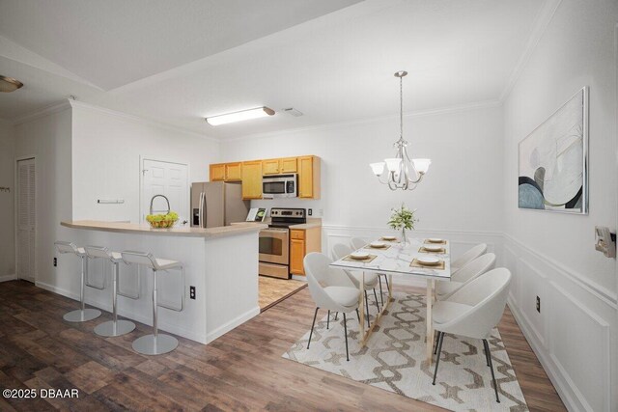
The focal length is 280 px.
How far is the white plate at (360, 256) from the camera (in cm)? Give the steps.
Edge pixels: (349, 255), (369, 257)
Real span ≈ 18.3 cm
Apparent span = √((369 − 349)² + (257 − 255)²) = 20 px
Depth = focal length × real span / apparent span = 280 × 18.3 / 20 = 256.2 cm
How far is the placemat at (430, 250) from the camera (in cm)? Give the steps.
Edge pixels: (418, 250), (446, 250)
Real span ≈ 28.9 cm
Apparent span = 446 − 418 = 28 px
Depth = focal length × real span / apparent span = 280 × 28.9 / 28 = 289.0 cm
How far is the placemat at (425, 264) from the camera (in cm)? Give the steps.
Edge pixels: (410, 262), (445, 265)
Real span ≈ 28.3 cm
Apparent span = √((445 − 410)² + (265 − 262)²) = 35 px
Depth = focal length × real span / apparent span = 280 × 28.3 / 35 = 226.4 cm
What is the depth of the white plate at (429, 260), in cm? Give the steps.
Edge pixels: (416, 261), (441, 261)
Real span ≈ 21.5 cm
Apparent span = 441 − 416 = 25 px
Depth = focal length × real span / apparent span = 280 × 21.5 / 25 = 240.8 cm
